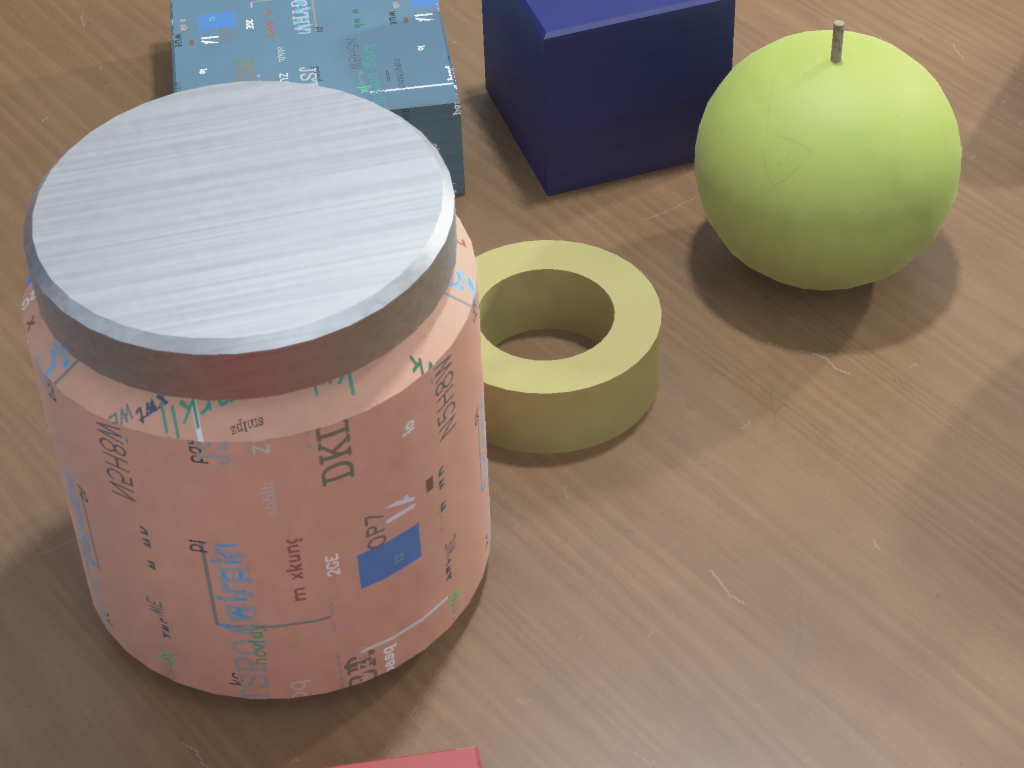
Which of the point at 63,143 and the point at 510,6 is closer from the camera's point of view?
the point at 510,6

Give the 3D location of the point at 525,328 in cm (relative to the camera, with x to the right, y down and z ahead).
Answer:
(0.3, -1.3, 51.8)

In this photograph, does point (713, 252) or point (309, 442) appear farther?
point (713, 252)

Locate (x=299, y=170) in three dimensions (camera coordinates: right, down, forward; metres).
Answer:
(-0.040, -0.041, 0.405)

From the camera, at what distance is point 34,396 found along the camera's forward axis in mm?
507

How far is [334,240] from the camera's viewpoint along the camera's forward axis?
38.9 cm

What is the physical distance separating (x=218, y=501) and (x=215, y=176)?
0.062 m

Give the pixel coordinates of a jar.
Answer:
(263, 384)

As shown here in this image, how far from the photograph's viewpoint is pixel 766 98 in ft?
1.618

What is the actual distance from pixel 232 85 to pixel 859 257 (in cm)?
15.7

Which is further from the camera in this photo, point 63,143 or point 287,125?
point 63,143

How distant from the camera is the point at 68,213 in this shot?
0.397 metres

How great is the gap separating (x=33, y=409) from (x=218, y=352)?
147 millimetres

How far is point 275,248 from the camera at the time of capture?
388 mm

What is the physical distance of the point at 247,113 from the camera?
1.373 ft

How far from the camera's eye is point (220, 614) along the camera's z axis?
1.359ft

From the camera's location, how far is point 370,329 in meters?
0.379

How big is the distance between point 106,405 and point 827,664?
6.24 inches
